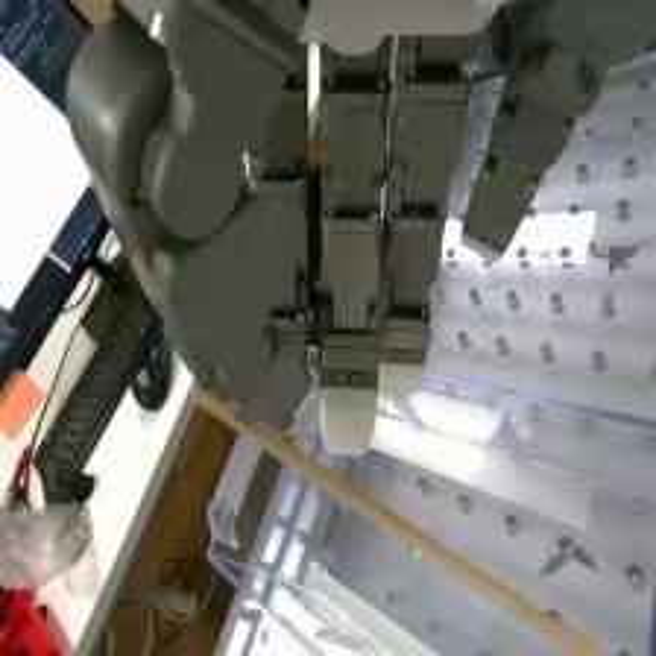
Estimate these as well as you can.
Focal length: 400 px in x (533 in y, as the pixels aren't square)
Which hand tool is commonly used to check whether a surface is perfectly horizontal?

A spirit level

From this vantage point, how far off is the point near (417, 543)?

22.1 cm.

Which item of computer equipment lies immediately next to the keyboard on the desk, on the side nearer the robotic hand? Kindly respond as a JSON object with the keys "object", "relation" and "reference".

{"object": "black computer mouse", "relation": "next to", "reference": "black keyboard"}

how far between the surface at (528, 221) and the point near (417, 543)

17.5 cm.

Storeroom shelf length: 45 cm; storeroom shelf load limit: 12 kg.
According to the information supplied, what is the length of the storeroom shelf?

45 cm

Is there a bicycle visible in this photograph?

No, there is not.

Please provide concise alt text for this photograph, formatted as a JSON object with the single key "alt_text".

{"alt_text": "A grey robotic hand above a transparent plastic structure, with a cluttered white desk to the left."}

